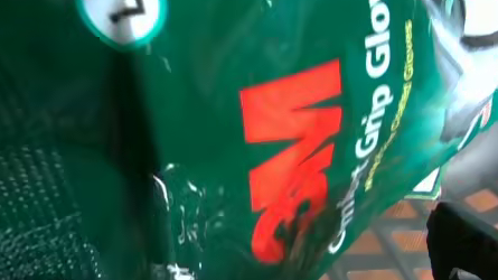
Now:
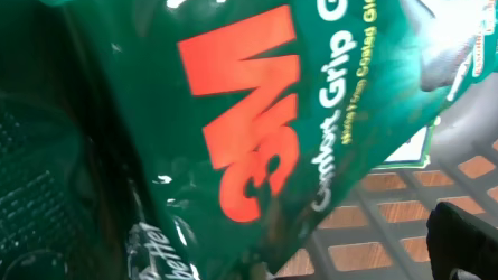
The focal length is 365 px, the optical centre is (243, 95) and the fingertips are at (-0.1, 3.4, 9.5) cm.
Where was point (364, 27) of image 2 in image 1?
[402, 83]
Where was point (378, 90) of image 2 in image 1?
[405, 141]
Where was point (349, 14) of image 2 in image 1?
[391, 70]
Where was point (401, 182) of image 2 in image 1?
[414, 211]
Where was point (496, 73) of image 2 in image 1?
out of view
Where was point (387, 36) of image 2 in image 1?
[421, 91]
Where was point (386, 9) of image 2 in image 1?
[422, 66]
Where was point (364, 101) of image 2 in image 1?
[390, 151]
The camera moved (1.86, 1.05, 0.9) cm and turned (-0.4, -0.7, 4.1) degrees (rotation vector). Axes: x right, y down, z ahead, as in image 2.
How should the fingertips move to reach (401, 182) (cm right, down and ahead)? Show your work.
Match in image 1: (414, 211)
Lens distortion: small
Corrected for the turn = (414, 211) rotated by (0.4, 0.7, -4.1) degrees = (427, 196)
Shift in x = 427 − 401 = 26 px
Pixels from centre = 427 − 243 = 184 px
Depth = (focal length × move right − pixels from centre × move ahead) / shift = (365 × 1.86 − 184 × 0.9) / 26 = (678.9 − 165.6) / 26 = 513.3 / 26 = 19.7 cm
Right of the camera = (x − centre x) × depth / focal length = (401 − 243) × 19.7 / 365 = 8.5 cm
Down from the camera = (y − centre y) × depth / focal length = (182 − 95) × 19.7 / 365 = 4.7 cm
Offset = (right, down, depth) − fingertips = (8.5, 4.7, 19.7) − (-0.1, 3.4, 9.5) = (8.6, 1.3, 10.2) cm
Between the fingers? no
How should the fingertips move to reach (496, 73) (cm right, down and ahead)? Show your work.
Match in image 1: out of view, so can't triangulate
Estimated depth ≈ 21.7 cm
Right of the camera ≈ 15.2 cm
Down from the camera ≈ -1.4 cm
Offset = (right, down, depth) − fingertips = (15.2, -1.4, 21.7) − (-0.1, 3.4, 9.5) = (15.3, -4.8, 12.2) cm
Between the fingers? no
